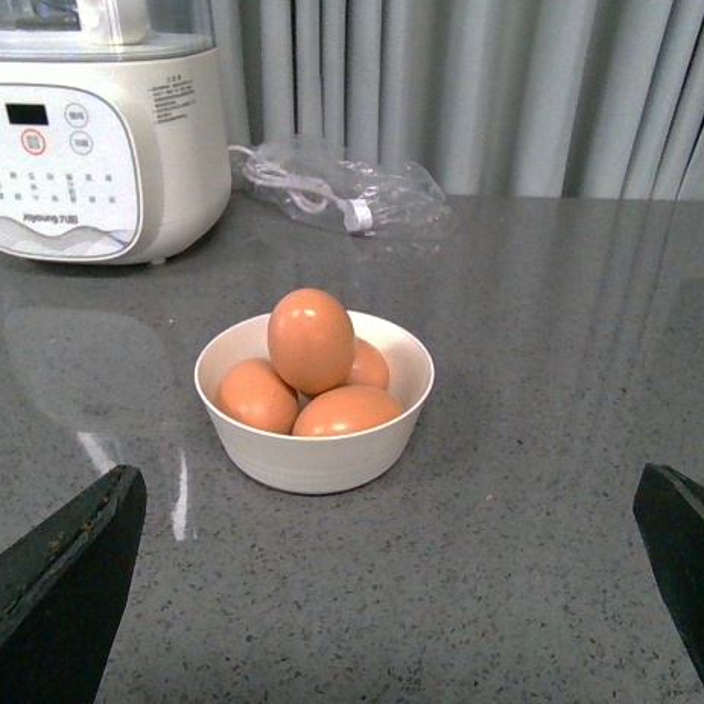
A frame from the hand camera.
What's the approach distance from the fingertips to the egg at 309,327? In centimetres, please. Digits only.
16.8
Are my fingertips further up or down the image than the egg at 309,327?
down
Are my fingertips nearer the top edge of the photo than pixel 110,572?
yes
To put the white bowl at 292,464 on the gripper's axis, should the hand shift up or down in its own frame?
down
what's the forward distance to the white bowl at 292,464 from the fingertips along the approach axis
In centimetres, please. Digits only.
13.3
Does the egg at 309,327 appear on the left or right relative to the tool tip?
left
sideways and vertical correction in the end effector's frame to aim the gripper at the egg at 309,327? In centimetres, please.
left 1.8 / down 6.1
